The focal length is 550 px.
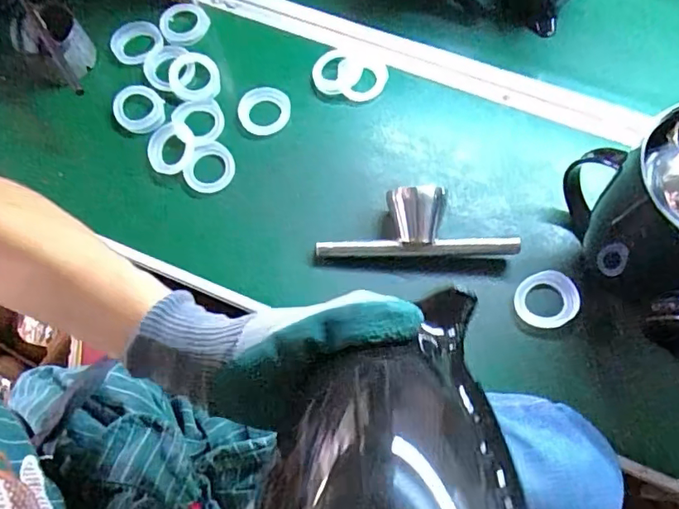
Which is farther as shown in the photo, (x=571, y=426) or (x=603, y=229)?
(x=603, y=229)

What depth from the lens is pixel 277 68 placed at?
2.222 ft

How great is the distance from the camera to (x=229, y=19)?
0.674 metres

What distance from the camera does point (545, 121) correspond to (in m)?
0.656

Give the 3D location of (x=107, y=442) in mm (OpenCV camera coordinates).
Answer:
(-166, 135, 395)

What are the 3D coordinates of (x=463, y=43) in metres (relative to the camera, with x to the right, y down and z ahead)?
(0.179, -0.304, 0.791)

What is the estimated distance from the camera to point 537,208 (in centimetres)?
58.9

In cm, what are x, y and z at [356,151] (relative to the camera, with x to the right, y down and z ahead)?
(1.9, -11.7, 62.5)

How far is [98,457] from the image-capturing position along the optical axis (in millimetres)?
387

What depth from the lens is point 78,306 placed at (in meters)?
0.318

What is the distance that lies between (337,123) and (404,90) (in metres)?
0.089

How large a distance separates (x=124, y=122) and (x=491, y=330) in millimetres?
464

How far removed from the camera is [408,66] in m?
0.651

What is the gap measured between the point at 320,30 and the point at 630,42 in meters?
0.483

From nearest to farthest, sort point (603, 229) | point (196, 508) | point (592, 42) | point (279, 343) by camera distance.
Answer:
point (279, 343), point (196, 508), point (603, 229), point (592, 42)

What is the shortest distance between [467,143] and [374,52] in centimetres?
15.4

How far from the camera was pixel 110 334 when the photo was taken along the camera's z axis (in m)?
0.317

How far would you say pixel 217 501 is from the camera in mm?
439

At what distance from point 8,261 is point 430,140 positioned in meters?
0.441

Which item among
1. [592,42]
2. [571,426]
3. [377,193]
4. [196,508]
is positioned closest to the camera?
[196,508]

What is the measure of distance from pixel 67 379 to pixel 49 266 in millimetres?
170

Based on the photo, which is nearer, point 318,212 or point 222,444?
point 222,444

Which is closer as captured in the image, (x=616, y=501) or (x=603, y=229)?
(x=616, y=501)
